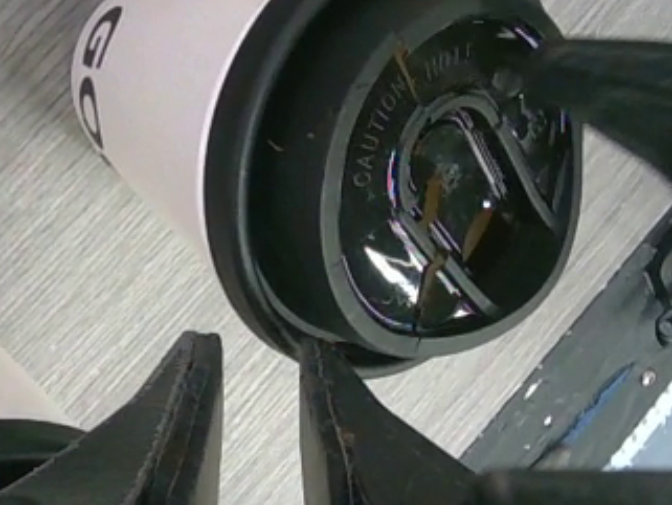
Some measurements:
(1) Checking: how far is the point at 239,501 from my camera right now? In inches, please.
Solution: 12.8
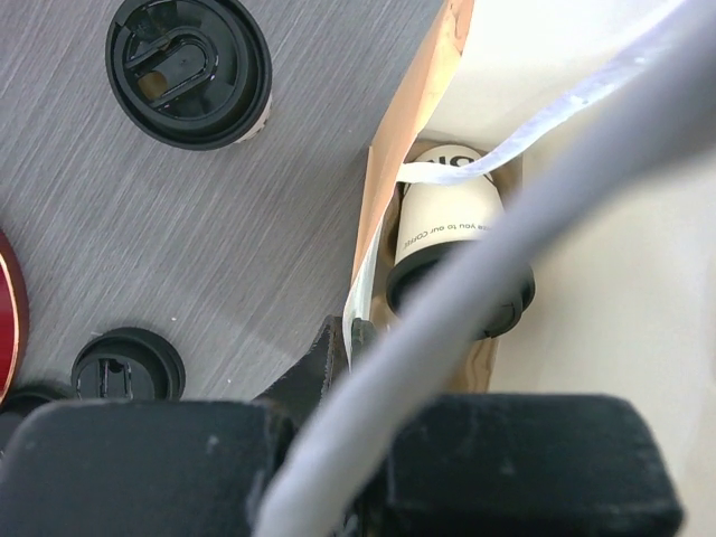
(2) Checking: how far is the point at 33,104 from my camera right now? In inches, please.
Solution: 13.3
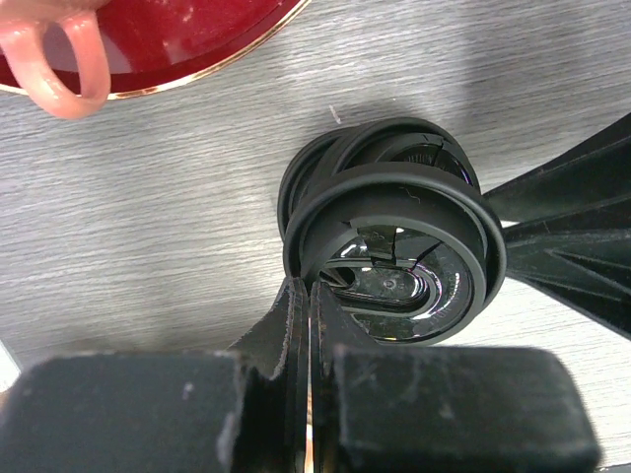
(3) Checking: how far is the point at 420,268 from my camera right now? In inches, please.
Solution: 5.6
